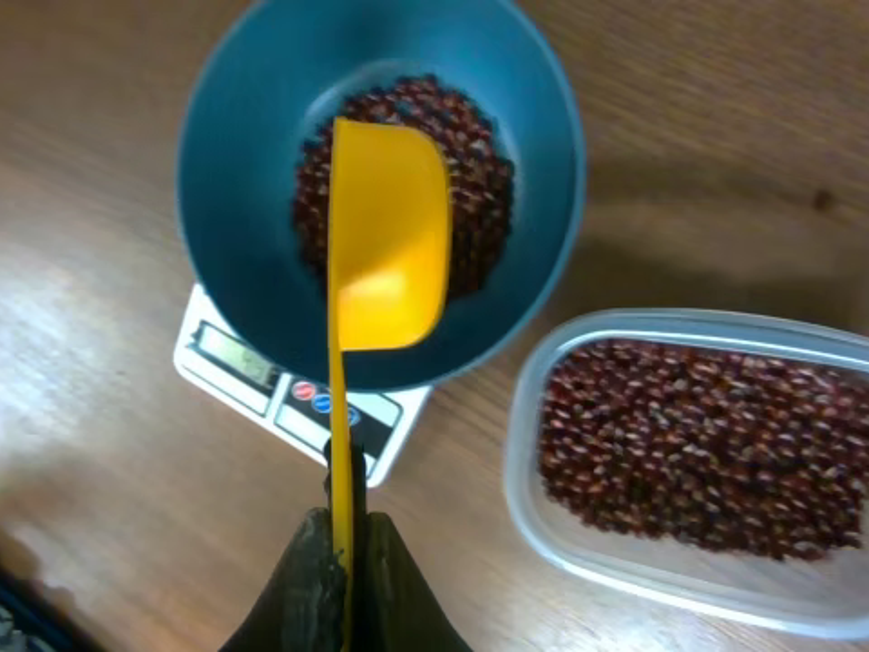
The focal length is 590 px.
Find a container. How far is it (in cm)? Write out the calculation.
Location: (851, 596)
Opposite edges: (707, 613), (757, 316)
Span in pixels = sqrt((757 - 707)^2 + (613 - 316)^2) = 301 px
Actual span: about 12.2 cm
Distance from the camera = focal length * actual span / span in pixels = 590 * 12.2 / 301 = 23.9 cm
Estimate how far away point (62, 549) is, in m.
0.456
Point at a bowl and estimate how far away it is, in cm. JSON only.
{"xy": [308, 51], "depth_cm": 26.8}
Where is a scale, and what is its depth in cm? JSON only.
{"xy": [279, 399], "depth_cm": 35.4}
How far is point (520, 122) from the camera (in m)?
0.256
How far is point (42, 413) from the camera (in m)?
0.443
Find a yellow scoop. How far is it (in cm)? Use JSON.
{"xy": [388, 169], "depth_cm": 13.9}
